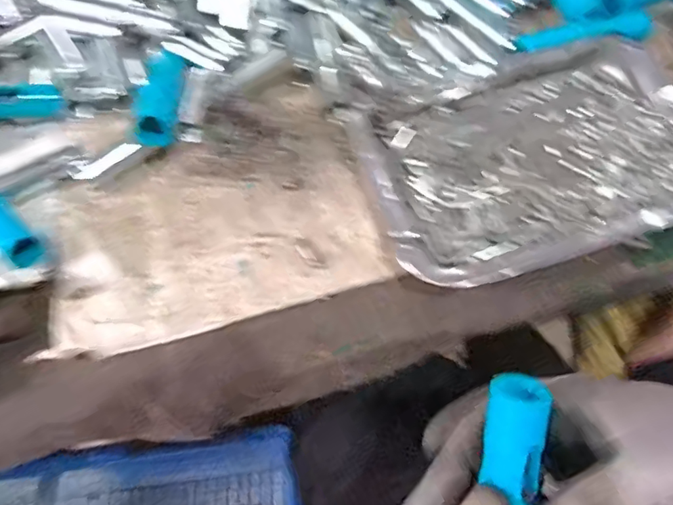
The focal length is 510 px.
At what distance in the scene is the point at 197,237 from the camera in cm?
39.2

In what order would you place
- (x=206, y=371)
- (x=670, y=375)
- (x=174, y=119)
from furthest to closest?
(x=670, y=375) > (x=174, y=119) > (x=206, y=371)

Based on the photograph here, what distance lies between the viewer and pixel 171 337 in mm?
346

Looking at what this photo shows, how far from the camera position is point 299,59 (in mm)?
465

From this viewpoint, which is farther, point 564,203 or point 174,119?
point 174,119

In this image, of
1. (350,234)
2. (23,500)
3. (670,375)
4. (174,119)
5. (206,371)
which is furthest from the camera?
(670,375)

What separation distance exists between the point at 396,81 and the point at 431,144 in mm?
70

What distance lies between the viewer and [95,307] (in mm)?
363

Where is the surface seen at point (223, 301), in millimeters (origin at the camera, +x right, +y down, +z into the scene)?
(-78, 33, 358)

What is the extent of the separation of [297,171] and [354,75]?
4.31 inches

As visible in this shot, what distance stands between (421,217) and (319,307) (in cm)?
9.9

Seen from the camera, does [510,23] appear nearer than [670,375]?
Yes

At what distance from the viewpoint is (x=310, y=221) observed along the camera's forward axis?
393 mm

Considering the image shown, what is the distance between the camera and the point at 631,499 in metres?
0.25

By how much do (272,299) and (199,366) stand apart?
6.5cm

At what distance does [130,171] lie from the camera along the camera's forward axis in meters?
0.43

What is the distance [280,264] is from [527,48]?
0.957 feet

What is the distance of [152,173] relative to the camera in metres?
0.42

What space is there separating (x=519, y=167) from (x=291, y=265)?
196mm

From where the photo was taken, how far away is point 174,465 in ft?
1.94

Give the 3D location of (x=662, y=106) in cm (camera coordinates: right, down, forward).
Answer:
(25.6, -11.5, 40.0)

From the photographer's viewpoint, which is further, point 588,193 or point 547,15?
point 547,15

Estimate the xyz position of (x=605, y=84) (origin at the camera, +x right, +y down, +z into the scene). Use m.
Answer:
(0.226, -0.142, 0.427)
